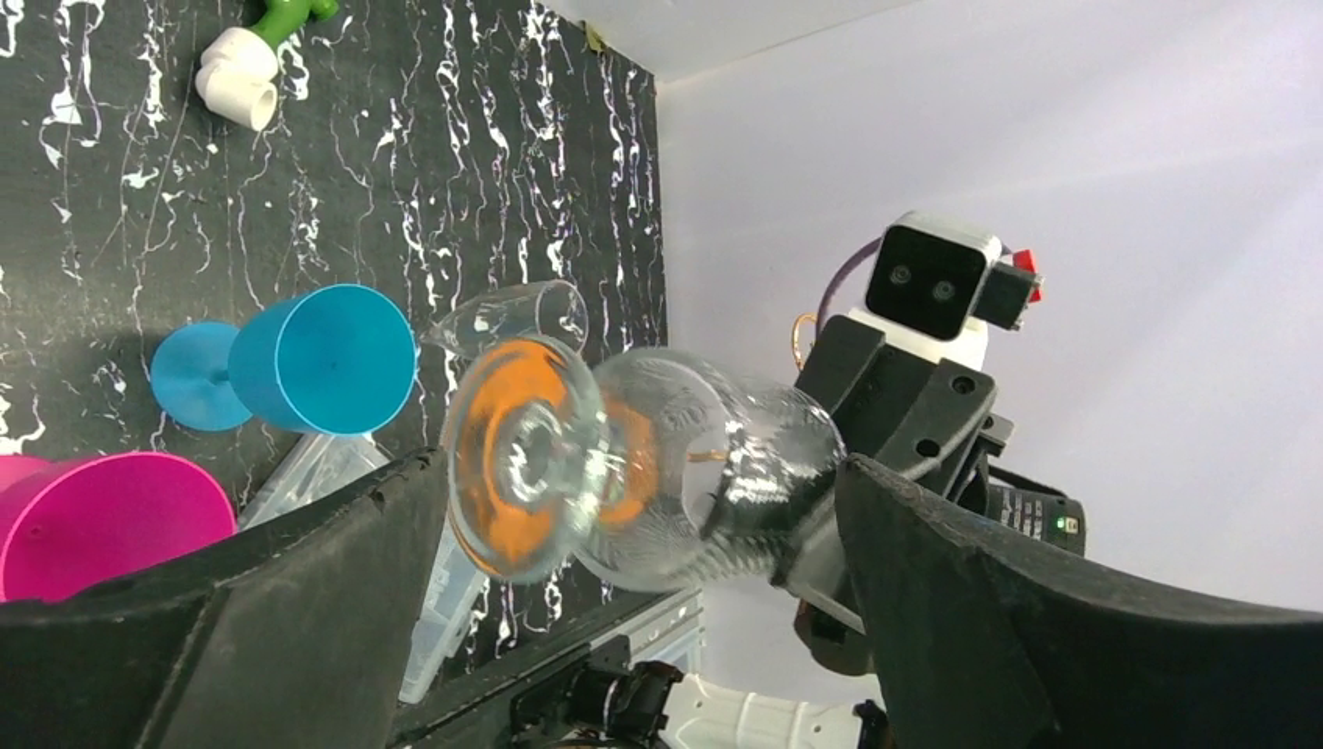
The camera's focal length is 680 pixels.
farthest of the pink cup at (103, 515) and the blue cup at (319, 373): The blue cup.
estimated 3D distance, the pink cup at (103, 515) to the blue cup at (319, 373): 0.135 metres.
the blue cup at (319, 373) width, estimated: 0.066 metres.
